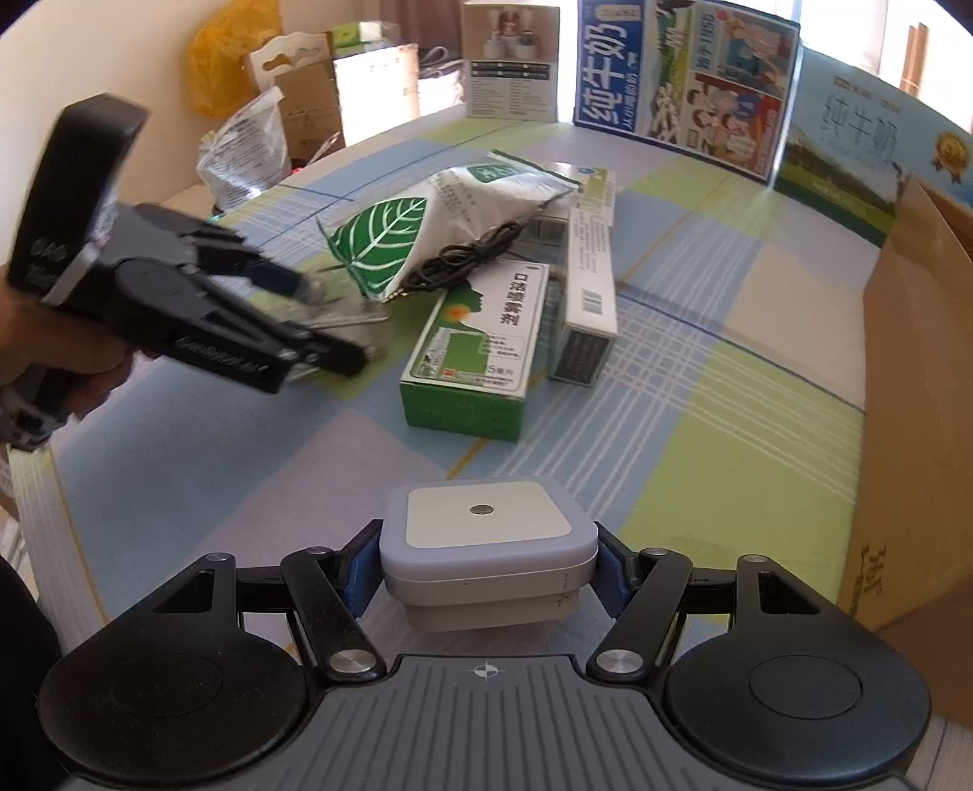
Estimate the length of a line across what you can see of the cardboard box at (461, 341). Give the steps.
Actual size ~ 5.4 cm
Endpoints: (421, 334), (533, 355)
Size in the image = sqrt((533 - 421)**2 + (355 - 334)**2) = 114 px
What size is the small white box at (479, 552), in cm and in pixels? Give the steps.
Actual size ~ 5.1 cm
Endpoints: (381, 561), (596, 543)
Size in the image = sqrt((596 - 381)**2 + (561 - 543)**2) = 216 px
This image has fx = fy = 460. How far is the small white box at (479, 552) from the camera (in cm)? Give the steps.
Distance from the camera = focal length * actual size / size in the image = 460 * 5.1 / 216 = 10.9 cm
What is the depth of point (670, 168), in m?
0.43
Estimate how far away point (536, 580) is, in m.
0.10
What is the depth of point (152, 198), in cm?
116.8
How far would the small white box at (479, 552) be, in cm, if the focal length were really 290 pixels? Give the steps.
Distance from the camera = focal length * actual size / size in the image = 290 * 5.1 / 216 = 6.8 cm
